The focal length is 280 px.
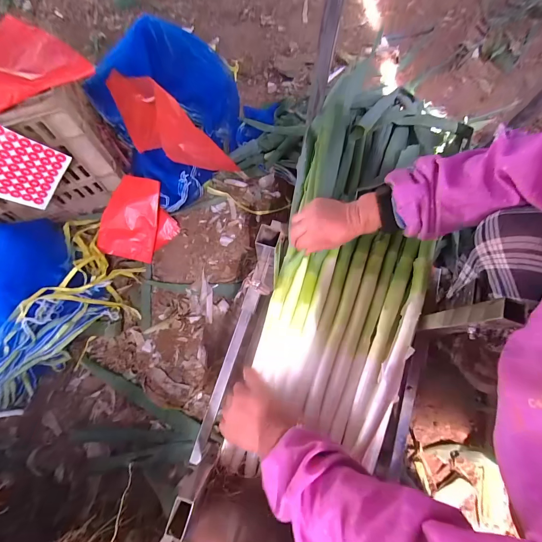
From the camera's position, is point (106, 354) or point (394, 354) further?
point (106, 354)

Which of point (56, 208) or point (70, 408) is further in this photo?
point (56, 208)

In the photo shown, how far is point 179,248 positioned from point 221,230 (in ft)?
0.422

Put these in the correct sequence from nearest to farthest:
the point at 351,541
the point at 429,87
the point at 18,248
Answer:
1. the point at 351,541
2. the point at 18,248
3. the point at 429,87

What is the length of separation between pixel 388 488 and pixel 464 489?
46.4cm

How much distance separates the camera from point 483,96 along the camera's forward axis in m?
1.025

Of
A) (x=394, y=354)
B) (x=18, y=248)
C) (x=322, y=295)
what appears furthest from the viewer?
(x=18, y=248)

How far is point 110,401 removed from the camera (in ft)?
2.197

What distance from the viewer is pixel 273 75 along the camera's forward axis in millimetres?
1051

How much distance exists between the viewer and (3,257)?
2.192 ft

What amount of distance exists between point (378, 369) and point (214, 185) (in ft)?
2.181

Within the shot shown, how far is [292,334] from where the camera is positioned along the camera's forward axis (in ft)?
1.627

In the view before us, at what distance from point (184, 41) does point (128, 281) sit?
727mm

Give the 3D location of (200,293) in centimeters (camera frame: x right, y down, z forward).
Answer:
(-18.7, 6.0, 74.7)

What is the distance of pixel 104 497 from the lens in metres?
0.590

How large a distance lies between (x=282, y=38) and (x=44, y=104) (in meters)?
0.927

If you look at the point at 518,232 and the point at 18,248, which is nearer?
the point at 518,232

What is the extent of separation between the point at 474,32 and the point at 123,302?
5.209 ft

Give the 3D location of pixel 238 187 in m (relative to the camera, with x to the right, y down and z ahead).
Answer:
(-0.096, -0.248, 0.829)

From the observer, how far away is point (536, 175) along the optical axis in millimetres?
287

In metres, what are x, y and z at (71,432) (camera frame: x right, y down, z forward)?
(-0.447, 0.360, 0.626)

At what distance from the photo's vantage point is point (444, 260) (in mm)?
804

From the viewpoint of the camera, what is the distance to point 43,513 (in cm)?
55.9
